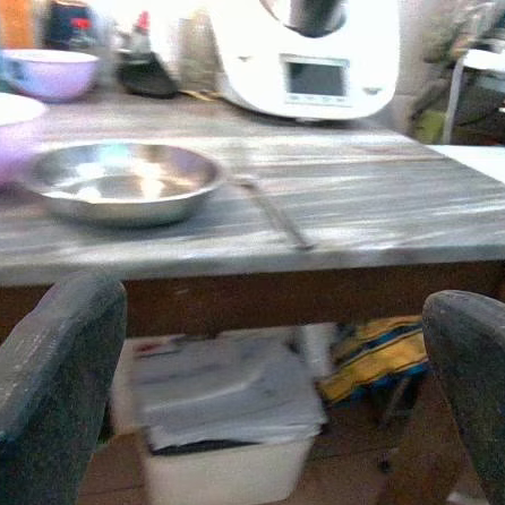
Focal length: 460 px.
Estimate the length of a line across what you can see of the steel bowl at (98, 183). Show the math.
Actual size ≈ 14.4 cm
Opposite edges: (18, 183), (221, 183)
Apparent size = 221 - 18 = 203 px
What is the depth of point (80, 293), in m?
0.085
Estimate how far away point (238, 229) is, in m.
0.352
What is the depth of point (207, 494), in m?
0.859
